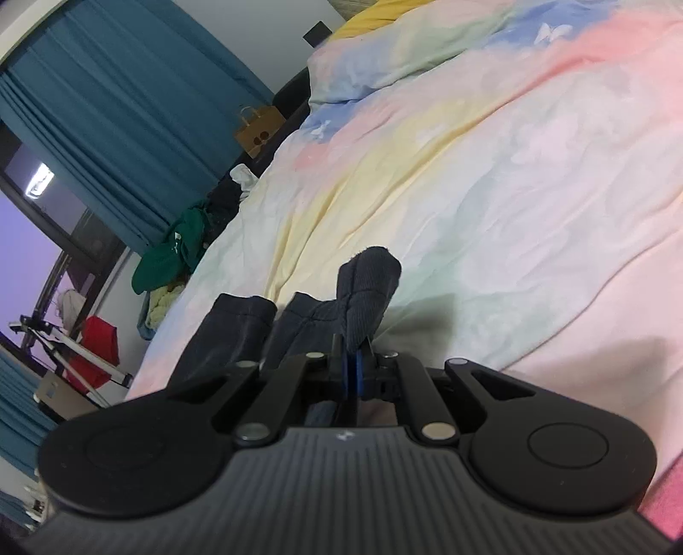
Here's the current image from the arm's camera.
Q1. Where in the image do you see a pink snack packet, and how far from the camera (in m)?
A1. I'd need a view that shows the pink snack packet, and this one doesn't.

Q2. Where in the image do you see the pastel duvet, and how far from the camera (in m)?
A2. [512, 170], 0.24m

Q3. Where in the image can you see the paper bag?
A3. [258, 129]

